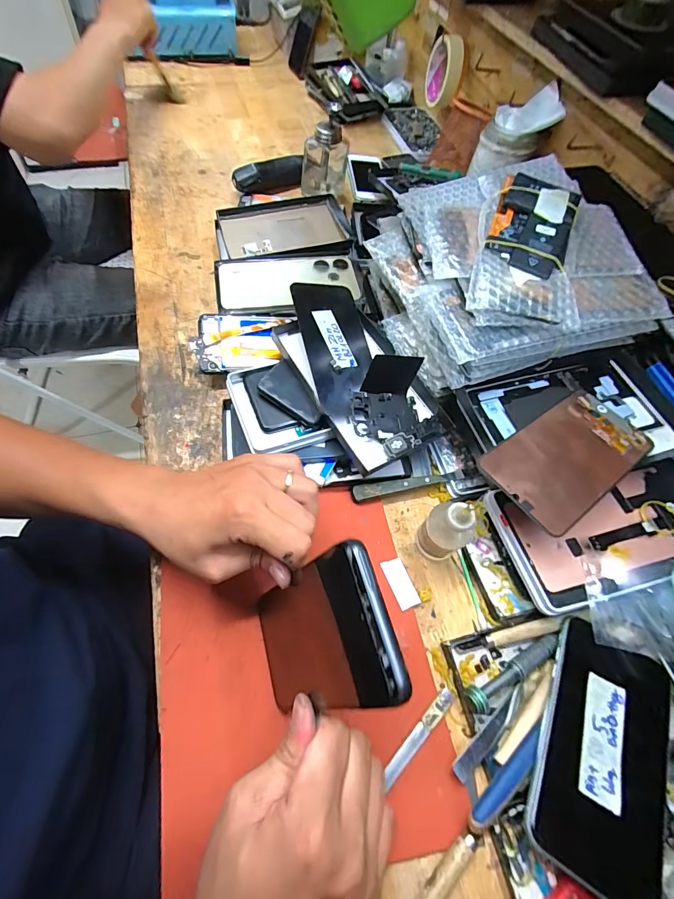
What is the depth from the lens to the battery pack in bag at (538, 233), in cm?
33.9
